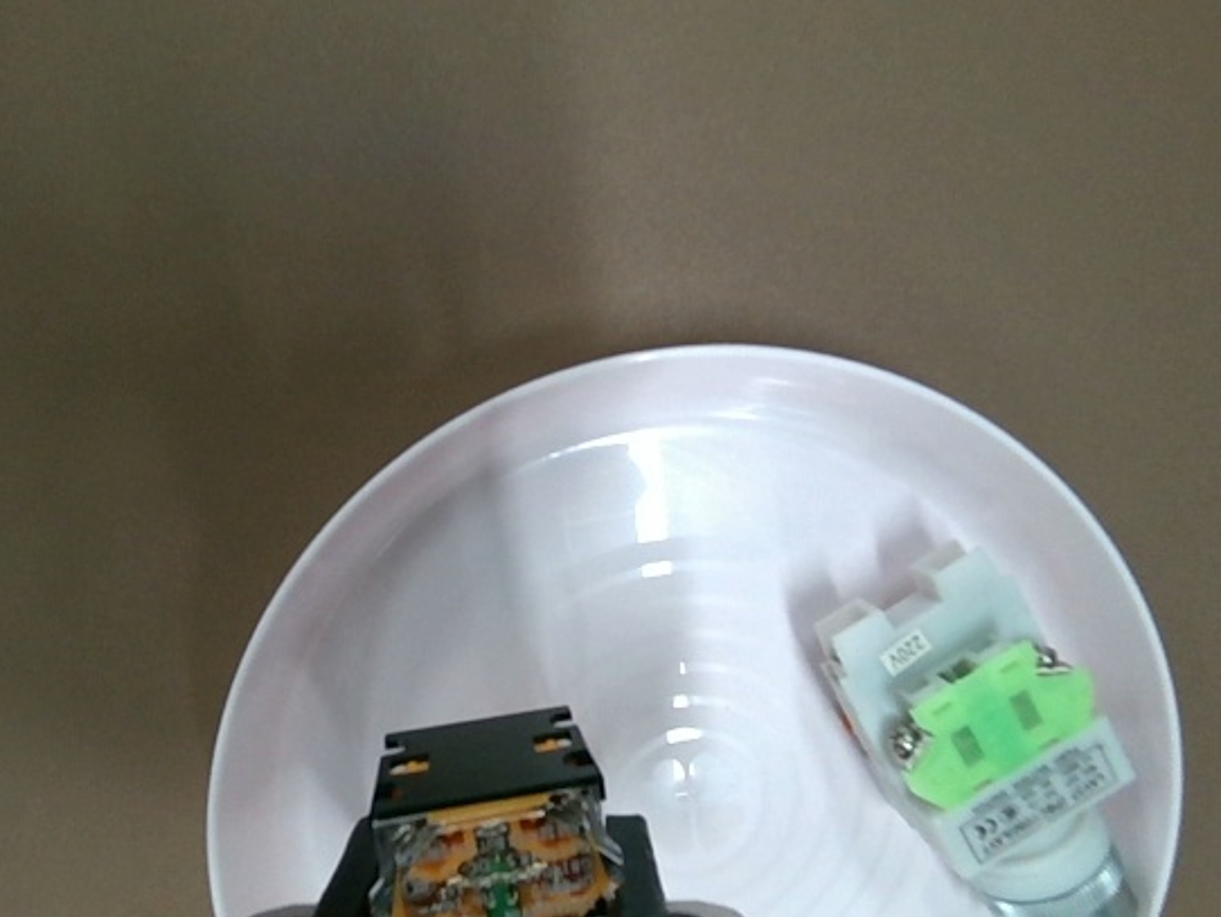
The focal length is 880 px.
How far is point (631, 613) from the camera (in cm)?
17.1
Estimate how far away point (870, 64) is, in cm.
15.9
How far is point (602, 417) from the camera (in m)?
0.158
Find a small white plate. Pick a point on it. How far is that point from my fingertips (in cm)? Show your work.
Where the fingertips would meet: at (501, 862), depth ≈ 16.4 cm
Small white plate: at (622, 546), depth ≈ 16.8 cm
Ahead = object depth - fingertip depth = 16.8 - 16.4 = 0.4 cm
Right of the fingertips ≈ 2.3 cm
Down from the fingertips ≈ -5.9 cm
Total distance = √(ahead² + right² + down²) = √(0.4² + 2.3² + (-5.9)²) = 6.3 cm
